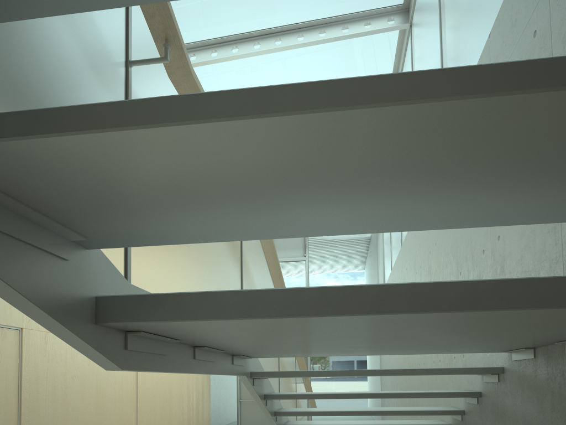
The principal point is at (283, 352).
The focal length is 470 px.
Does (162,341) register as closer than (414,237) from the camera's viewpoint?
Yes

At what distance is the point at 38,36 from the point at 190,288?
1.02 metres

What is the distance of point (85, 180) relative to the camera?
73 centimetres

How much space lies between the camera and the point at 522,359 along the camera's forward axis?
246 centimetres

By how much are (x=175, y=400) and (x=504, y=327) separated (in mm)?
9683

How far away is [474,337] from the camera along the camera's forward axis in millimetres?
1673

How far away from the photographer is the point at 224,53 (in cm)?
646

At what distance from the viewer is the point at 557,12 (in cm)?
197

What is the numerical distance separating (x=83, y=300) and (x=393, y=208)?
0.71 m

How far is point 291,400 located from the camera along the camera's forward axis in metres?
5.25

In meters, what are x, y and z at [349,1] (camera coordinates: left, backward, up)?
(-0.83, -5.93, 4.44)

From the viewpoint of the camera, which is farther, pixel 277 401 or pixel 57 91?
pixel 277 401

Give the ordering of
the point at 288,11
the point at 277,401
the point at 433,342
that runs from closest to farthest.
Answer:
the point at 433,342, the point at 277,401, the point at 288,11

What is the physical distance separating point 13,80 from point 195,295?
0.53 metres

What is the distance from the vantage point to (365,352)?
8.15 feet

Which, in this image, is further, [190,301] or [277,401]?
[277,401]

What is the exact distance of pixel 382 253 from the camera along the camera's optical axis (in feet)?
36.5

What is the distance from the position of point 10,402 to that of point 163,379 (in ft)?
14.8

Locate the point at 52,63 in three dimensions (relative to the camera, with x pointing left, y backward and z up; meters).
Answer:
(0.50, -1.02, 0.63)

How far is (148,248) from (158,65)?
2.19ft

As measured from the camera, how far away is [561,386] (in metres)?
2.02

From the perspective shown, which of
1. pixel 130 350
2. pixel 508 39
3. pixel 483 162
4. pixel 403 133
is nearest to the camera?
pixel 403 133

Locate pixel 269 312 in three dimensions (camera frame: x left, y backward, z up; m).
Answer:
(0.03, -1.07, 0.09)
